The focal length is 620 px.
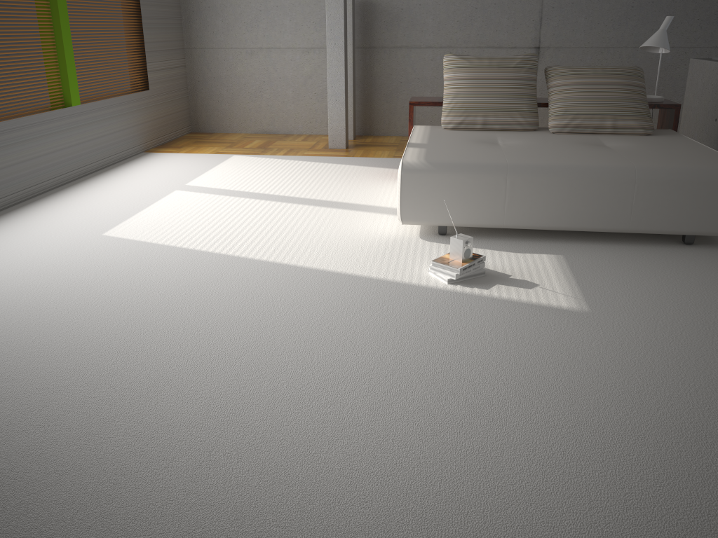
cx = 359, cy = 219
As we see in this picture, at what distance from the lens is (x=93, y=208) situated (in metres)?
4.85

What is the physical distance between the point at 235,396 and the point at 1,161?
3497 millimetres

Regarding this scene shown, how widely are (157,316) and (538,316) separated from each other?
1856 mm

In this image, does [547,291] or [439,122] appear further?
[439,122]

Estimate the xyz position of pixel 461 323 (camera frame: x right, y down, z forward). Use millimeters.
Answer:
(484, 493, 2940)

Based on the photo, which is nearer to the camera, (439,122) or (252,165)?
(252,165)

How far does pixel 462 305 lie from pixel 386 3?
5325 millimetres

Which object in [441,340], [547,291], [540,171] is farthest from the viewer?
[540,171]

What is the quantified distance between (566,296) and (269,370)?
161 centimetres

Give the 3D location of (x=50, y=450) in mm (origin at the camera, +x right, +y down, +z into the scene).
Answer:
(-1031, 772, 2073)

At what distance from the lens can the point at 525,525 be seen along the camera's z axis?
1748 mm

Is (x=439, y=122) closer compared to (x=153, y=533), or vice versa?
(x=153, y=533)

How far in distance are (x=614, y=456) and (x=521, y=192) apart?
212cm

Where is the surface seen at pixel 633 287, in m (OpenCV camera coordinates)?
(1.47, 0.37, 3.32)

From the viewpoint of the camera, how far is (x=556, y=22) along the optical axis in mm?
7285

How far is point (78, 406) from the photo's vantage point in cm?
231

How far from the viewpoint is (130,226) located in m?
4.40

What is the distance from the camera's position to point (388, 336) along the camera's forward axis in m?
2.82

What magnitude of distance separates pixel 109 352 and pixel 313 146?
483 cm

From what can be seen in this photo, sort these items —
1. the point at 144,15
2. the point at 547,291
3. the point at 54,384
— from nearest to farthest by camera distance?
1. the point at 54,384
2. the point at 547,291
3. the point at 144,15

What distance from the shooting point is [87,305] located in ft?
10.3

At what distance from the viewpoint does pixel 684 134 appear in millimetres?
6460

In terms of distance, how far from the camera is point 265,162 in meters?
6.43
